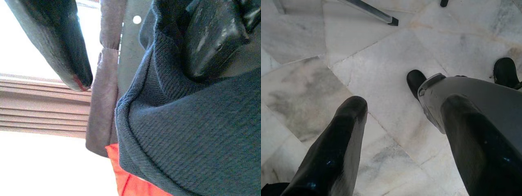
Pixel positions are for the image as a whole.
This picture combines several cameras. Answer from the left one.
Where along the depth axis is pixel x=165, y=62, counting from the camera? (in mm) No need to be exact.
Answer: approximately 74 mm
Depth estimate for pixel x=179, y=181, please. (in mm) No need to be exact.
Answer: approximately 61 mm
Depth of the knit garment near x=183, y=135 from the viewer? (in mm) No need to be exact.
Answer: approximately 60 mm
What distance separates pixel x=225, y=51 from the knit garment near x=183, y=135? (in mm) No need to be exact.
Answer: approximately 35 mm
Estimate the true distance between pixel x=179, y=181 and pixel x=173, y=143. (in mm) No need to be exact.
Answer: approximately 15 mm
Measure how far pixel x=146, y=141 and pixel x=165, y=62 are from each other. (in mm) No need to be exact.
Answer: approximately 36 mm
depth from camera for pixel x=146, y=141
(in mm) No need to be exact.
Answer: approximately 68 mm
